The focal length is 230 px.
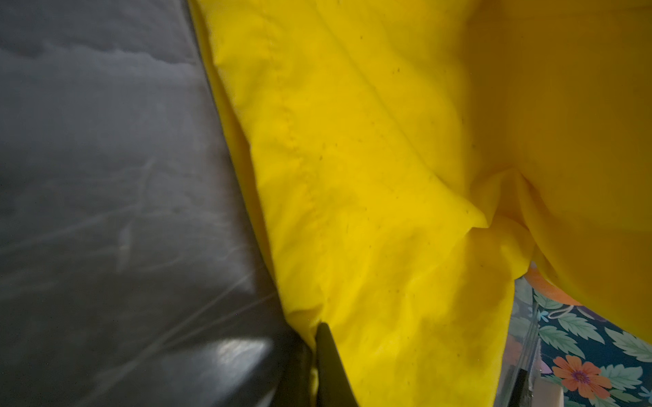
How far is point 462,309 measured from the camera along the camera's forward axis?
154 mm

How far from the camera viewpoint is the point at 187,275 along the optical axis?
6.6 cm

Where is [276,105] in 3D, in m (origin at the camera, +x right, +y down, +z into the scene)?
(-0.017, -0.030, 0.075)

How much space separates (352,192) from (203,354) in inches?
2.96

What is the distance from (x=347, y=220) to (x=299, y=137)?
0.124 feet

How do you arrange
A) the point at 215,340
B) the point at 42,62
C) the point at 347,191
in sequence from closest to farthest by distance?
the point at 42,62
the point at 215,340
the point at 347,191

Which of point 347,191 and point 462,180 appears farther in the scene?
point 462,180

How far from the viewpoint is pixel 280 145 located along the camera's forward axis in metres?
0.077

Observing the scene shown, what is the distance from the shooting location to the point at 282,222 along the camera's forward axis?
8.0 cm

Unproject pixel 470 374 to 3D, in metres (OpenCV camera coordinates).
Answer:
(0.089, 0.099, 0.145)

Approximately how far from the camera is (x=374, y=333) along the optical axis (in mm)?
110

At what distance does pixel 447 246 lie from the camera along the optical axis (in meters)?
0.140

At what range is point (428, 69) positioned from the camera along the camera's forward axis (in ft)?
0.452

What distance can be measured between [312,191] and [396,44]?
0.088m

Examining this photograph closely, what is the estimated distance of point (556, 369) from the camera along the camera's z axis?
0.595 metres

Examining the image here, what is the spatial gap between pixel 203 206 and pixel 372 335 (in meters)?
0.093

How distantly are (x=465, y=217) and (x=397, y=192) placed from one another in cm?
6.7

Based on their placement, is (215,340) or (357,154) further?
(357,154)

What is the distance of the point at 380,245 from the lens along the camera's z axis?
111mm

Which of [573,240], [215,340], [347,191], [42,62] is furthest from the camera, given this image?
[573,240]

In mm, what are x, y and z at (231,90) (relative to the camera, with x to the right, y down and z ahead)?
(-29, -32, 68)

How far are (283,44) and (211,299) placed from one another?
8.1 cm

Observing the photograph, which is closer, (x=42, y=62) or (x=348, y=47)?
(x=42, y=62)
